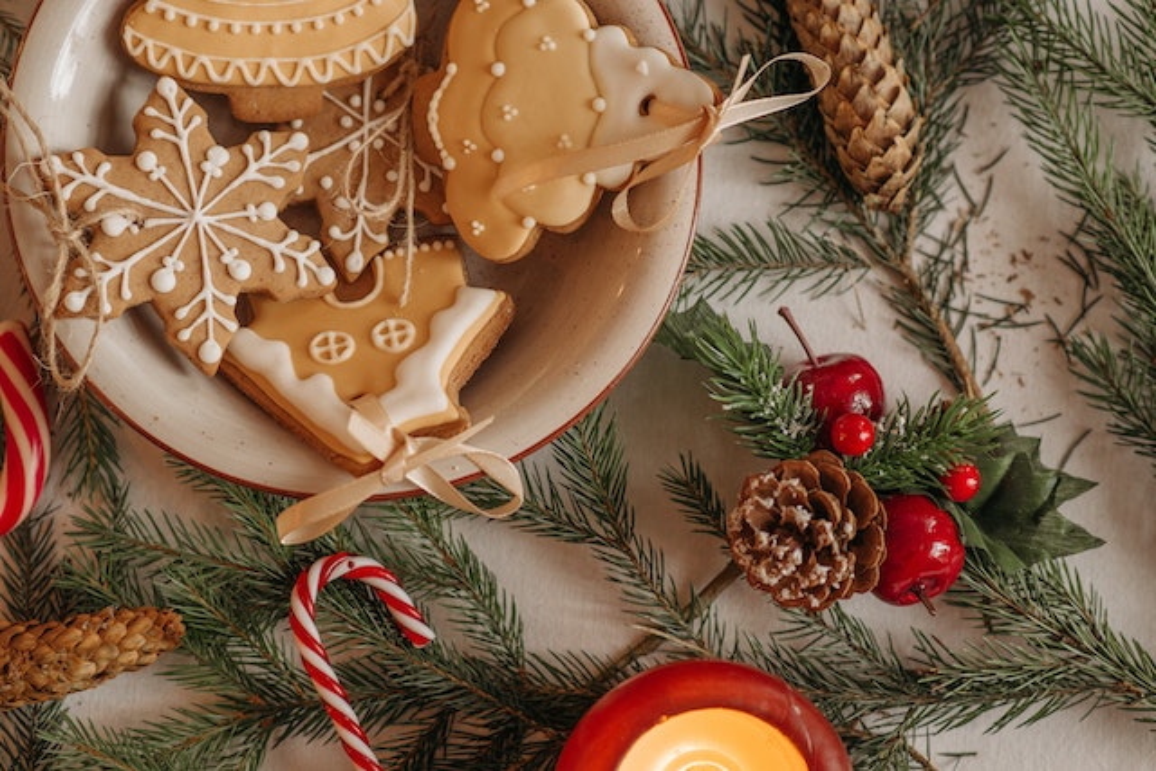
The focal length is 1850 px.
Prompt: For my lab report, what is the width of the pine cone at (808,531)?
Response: roughly 46 mm

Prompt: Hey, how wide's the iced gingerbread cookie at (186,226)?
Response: roughly 85 mm

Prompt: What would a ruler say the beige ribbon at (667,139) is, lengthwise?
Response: roughly 98 mm

